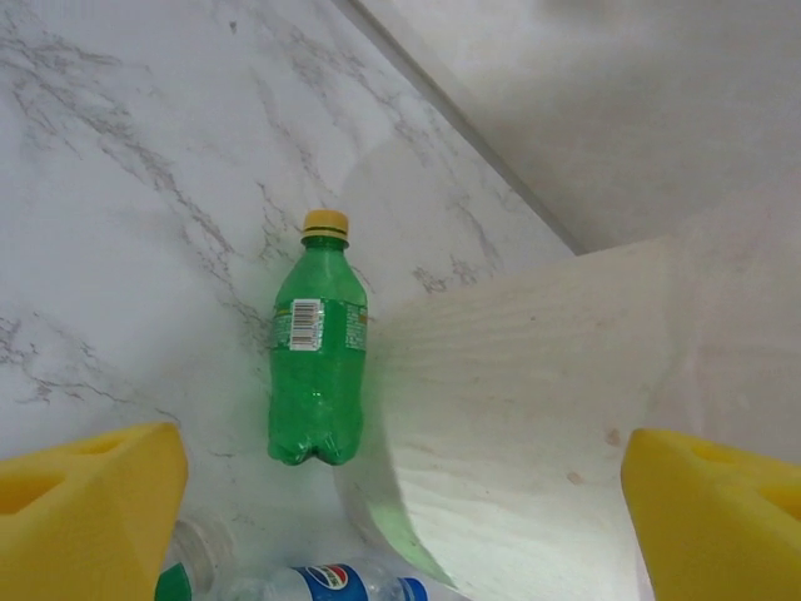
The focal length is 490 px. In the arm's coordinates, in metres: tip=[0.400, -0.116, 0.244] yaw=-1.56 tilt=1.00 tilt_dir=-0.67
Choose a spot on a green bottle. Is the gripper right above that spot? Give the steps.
Green bottle: pixel (321, 301)
Spot straight below the gripper: (101, 411)
Offset right in the image ≈ 0.099 m
Offset up in the image ≈ 0.067 m
Image right, in the arm's axes = (cos(yaw), sin(yaw)) = (cos(-1.56), sin(-1.56)) = (0.011, -1.000)
Image up, in the arm's axes = (-sin(yaw), cos(yaw)) = (1.000, 0.011)
Move = offset right · image right + offset up · image up = 0.099 · (0.011, -1.000) + 0.067 · (1.000, 0.011) = (0.068, -0.098) m
Goal = tip + move = (0.400, -0.116) + (0.068, -0.098) = (0.468, -0.214) m
Length of the move = √(0.068² + (-0.098)²) = 0.119 m
Lined up (within 0.02 m)? 0.119 ≥ 0.02, so no
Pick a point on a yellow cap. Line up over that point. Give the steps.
Yellow cap: pixel (323, 222)
Spot straight below the gripper: (101, 411)
Offset right in the image ≈ 0.106 m
Offset up in the image ≈ 0.122 m
Image right, in the arm's axes = (cos(yaw), sin(yaw)) = (cos(-1.56), sin(-1.56)) = (0.011, -1.000)
Image up, in the arm's axes = (-sin(yaw), cos(yaw)) = (1.000, 0.011)
Move = offset right · image right + offset up · image up = 0.106 · (0.011, -1.000) + 0.122 · (1.000, 0.011) = (0.123, -0.105) m
Goal = tip + move = (0.400, -0.116) + (0.123, -0.105) = (0.523, -0.221) m
Length of the move = √(0.123² + (-0.105)²) = 0.162 m
Lined up to begin with (within 0.02 m)? 0.162 ≥ 0.02, so no
